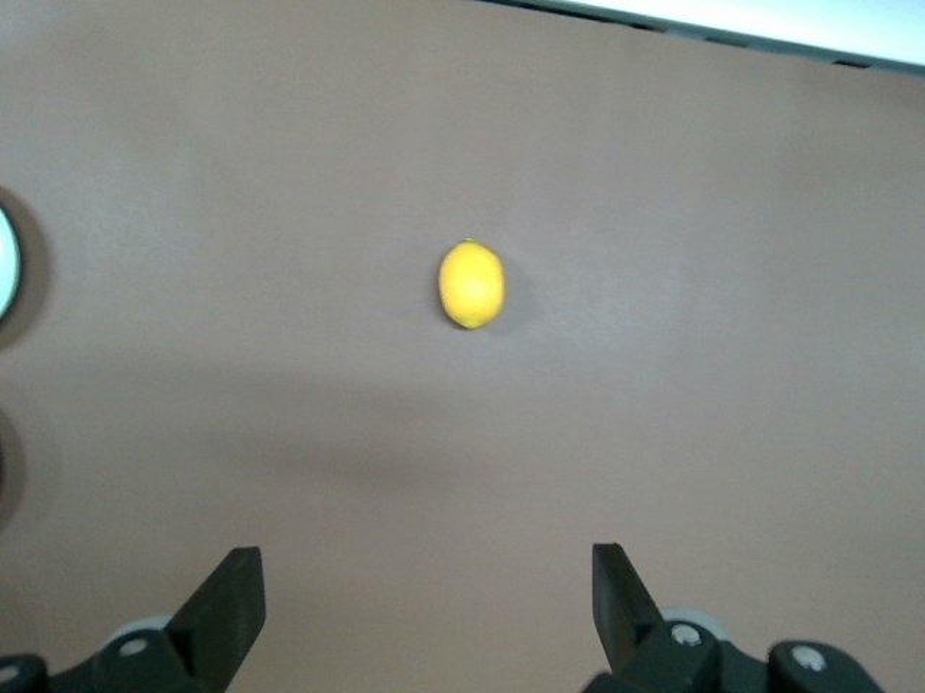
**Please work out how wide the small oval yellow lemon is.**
6.2 centimeters.

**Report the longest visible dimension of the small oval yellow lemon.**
8.7 centimeters.

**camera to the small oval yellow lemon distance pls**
53.5 centimeters.

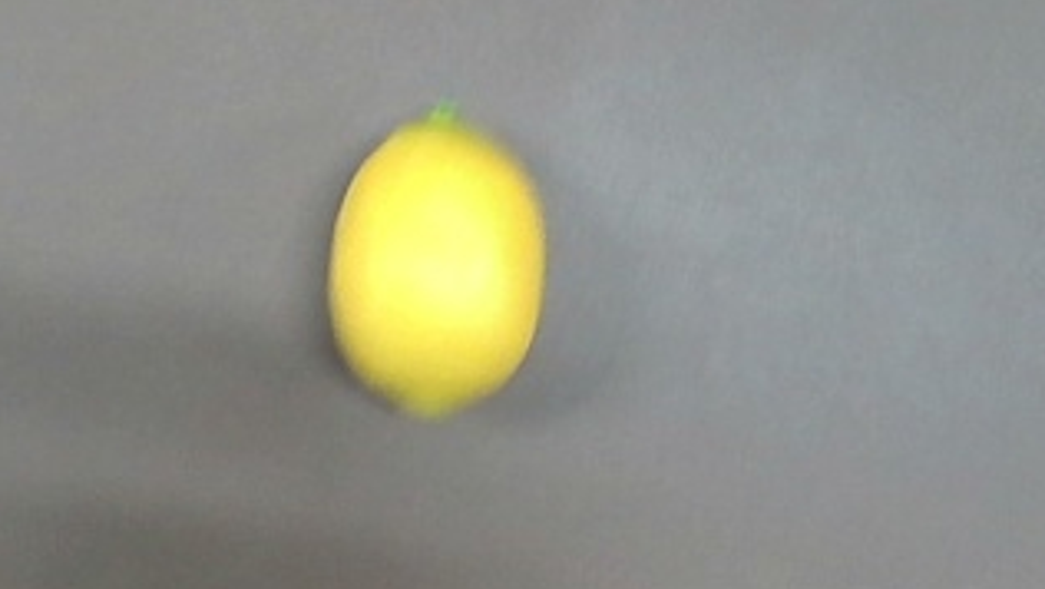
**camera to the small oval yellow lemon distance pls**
34.5 centimeters.

